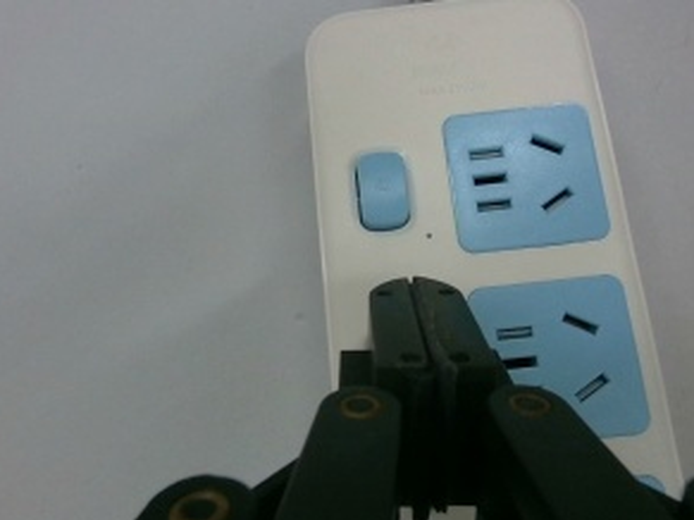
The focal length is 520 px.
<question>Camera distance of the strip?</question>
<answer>It's roughly 5.0 inches from the lens.</answer>
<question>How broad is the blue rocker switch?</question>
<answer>I'd say 0.5 inches.</answer>
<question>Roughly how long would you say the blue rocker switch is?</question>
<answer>I'd put the blue rocker switch at 0.7 inches.</answer>
